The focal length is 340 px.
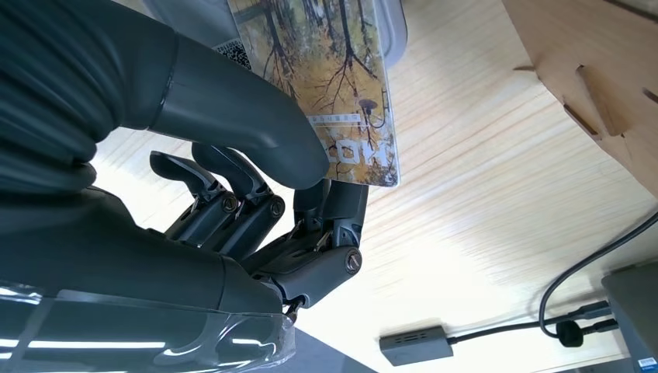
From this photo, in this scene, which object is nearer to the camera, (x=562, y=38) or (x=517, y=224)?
(x=562, y=38)

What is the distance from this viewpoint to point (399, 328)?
0.363 metres

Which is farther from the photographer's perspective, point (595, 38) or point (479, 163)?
point (479, 163)

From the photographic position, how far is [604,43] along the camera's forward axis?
83mm

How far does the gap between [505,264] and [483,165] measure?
0.119 metres

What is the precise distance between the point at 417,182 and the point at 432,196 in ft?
0.062

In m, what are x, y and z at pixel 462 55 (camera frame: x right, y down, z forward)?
(0.068, -0.068, 0.167)

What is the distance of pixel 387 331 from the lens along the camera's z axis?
0.367 m

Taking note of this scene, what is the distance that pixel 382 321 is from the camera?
0.353 metres

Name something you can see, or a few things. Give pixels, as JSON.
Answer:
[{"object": "ID card", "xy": [342, 86]}]

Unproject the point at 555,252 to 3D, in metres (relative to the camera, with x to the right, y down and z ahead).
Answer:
(0.187, 0.051, 0.273)

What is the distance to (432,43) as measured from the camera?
0.538ft

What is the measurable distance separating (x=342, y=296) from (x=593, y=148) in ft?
0.749

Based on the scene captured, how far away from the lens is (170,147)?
0.215 m

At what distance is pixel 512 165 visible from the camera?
8.39 inches

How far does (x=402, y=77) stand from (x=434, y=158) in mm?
60

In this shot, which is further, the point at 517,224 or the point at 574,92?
the point at 517,224

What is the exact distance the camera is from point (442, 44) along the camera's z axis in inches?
6.47
